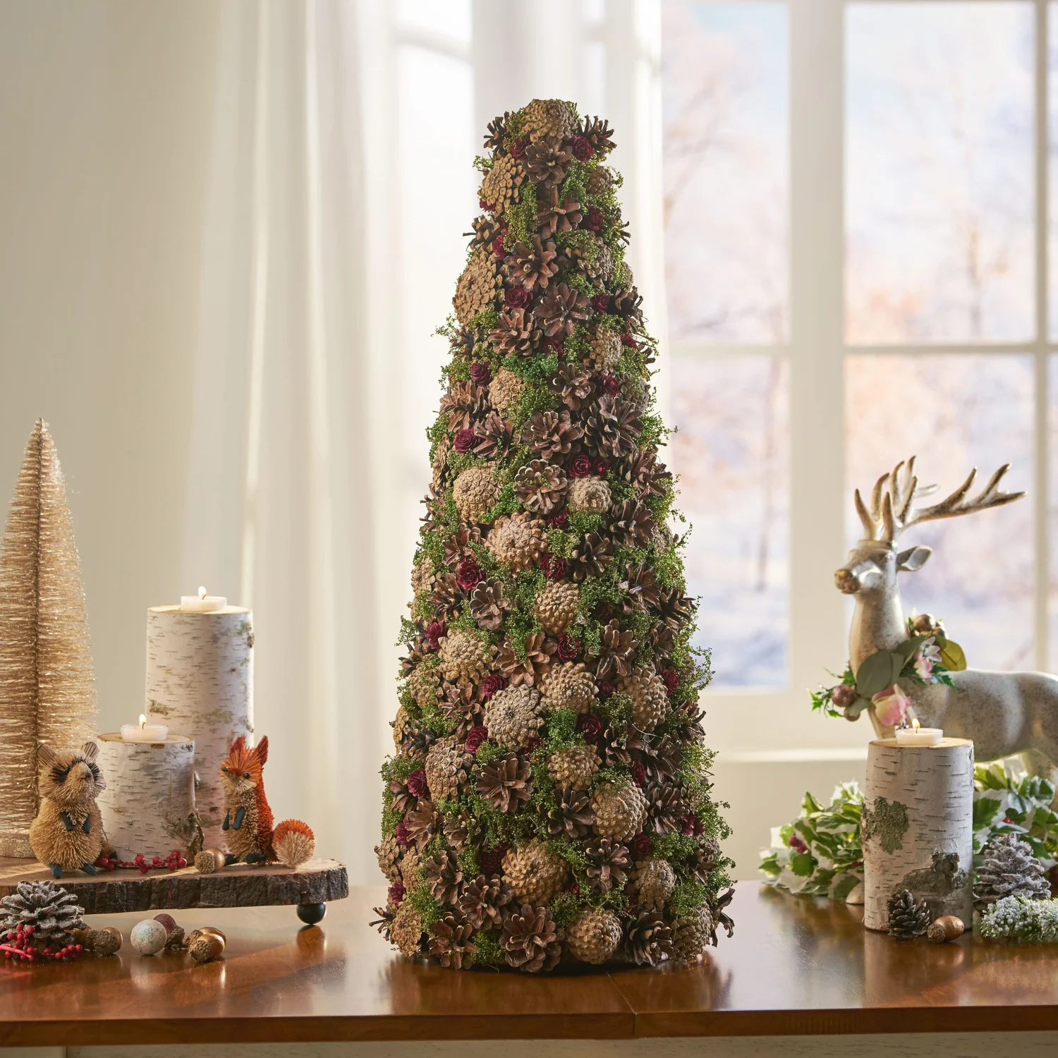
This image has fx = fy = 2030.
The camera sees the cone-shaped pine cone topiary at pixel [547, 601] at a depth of 4.9ft.
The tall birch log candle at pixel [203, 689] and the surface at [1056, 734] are 2.4ft apart.
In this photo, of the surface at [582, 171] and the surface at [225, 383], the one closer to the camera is the surface at [582, 171].
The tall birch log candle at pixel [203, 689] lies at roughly 5.3ft from the camera.
